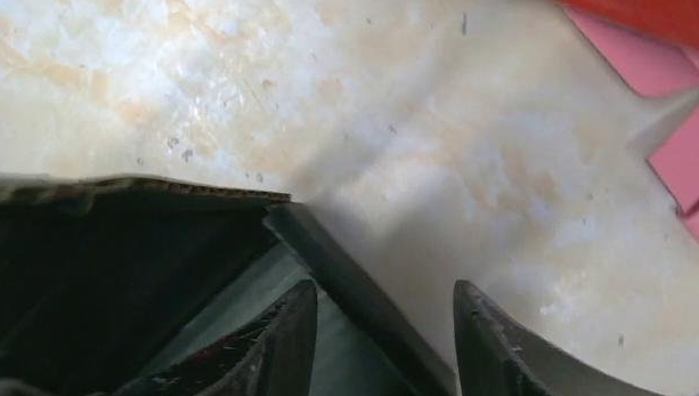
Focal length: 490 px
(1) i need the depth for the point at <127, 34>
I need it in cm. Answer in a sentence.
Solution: From the viewpoint of this photo, the point at <127, 34> is 18.5 cm away.
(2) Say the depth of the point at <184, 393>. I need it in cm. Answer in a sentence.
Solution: The distance between the lens and the point at <184, 393> is 7.1 cm.
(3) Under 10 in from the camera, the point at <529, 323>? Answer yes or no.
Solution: Yes
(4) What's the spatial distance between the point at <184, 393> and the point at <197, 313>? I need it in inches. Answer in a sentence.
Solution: A string stretched from the point at <184, 393> to the point at <197, 313> would measure 4.6 in.
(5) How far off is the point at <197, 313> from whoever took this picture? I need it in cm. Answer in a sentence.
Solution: From where the picture was taken, the point at <197, 313> is about 18.2 cm away.
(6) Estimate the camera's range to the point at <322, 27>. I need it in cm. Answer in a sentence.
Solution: The camera is separated from the point at <322, 27> by 16.6 cm.
